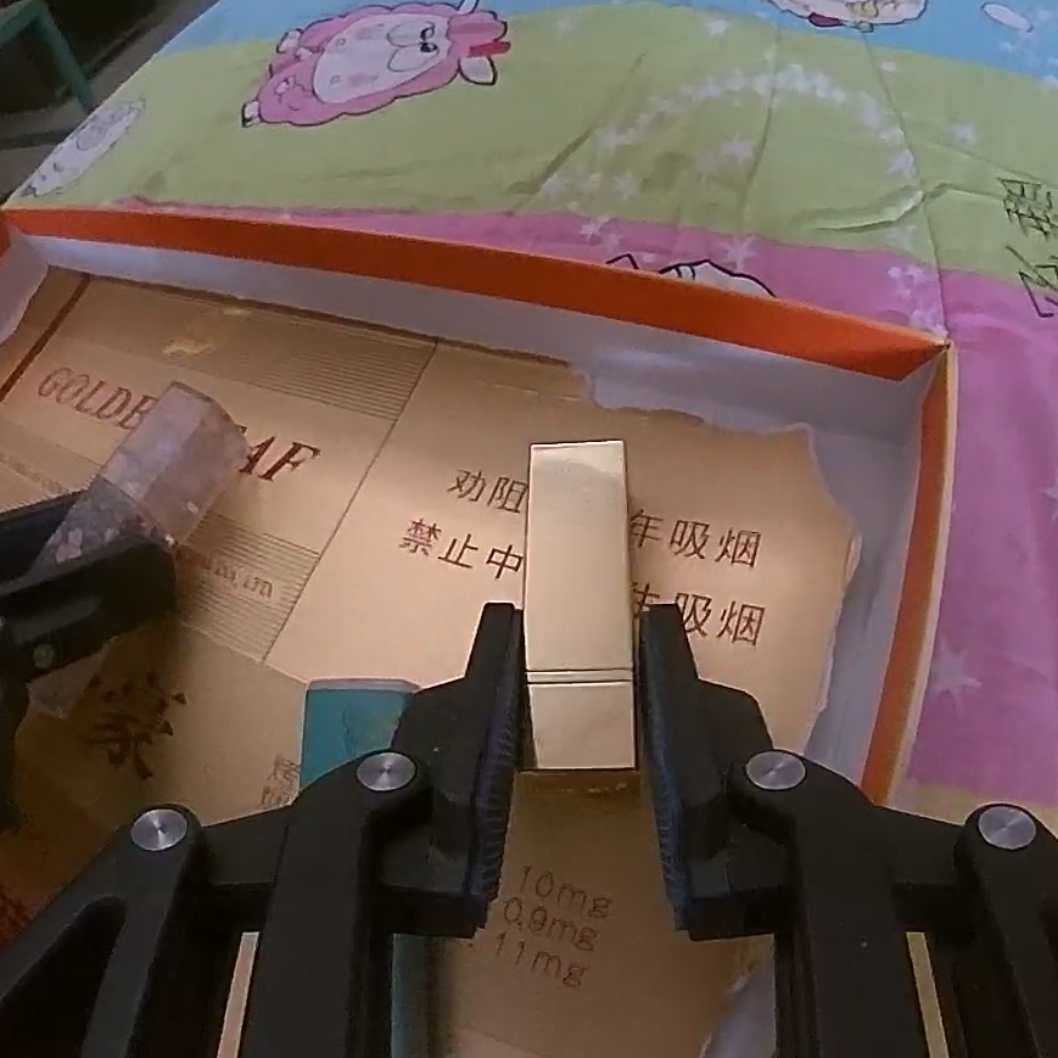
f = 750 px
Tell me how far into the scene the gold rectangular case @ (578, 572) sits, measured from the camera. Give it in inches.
4.8 in

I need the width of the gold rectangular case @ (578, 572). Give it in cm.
1.8 cm

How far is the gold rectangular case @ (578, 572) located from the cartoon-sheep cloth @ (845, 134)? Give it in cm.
16.9 cm

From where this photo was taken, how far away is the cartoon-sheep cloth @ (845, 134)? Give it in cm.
21.3 cm

